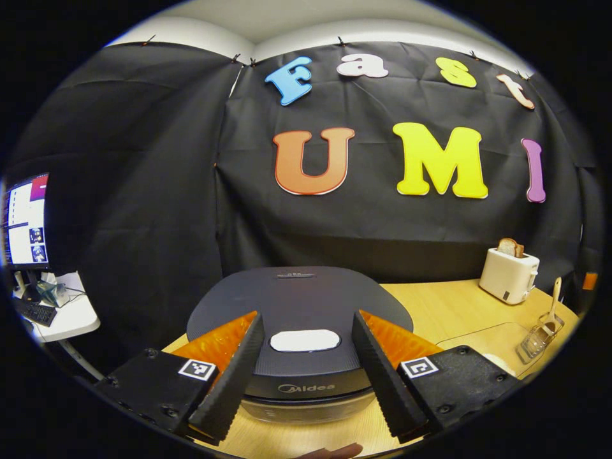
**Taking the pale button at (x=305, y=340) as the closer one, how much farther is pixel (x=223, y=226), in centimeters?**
64.7

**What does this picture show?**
A two-fingered gripper reaches towards a dark lidded kitchen appliance on a wooden table, with a white toaster to the right and colourful letters on a black curtain behind.

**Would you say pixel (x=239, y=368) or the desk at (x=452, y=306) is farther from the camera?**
desk at (x=452, y=306)

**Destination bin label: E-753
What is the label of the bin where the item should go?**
The item should go in the bin labelled E-753.

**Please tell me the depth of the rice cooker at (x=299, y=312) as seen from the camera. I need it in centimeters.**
16.9

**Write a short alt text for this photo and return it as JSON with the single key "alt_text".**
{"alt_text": "Fisheye view of a gripper in front of a dark Midea appliance on a wooden table, with colourful letters on a black curtain behind."}

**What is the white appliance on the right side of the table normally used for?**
Toasting bread

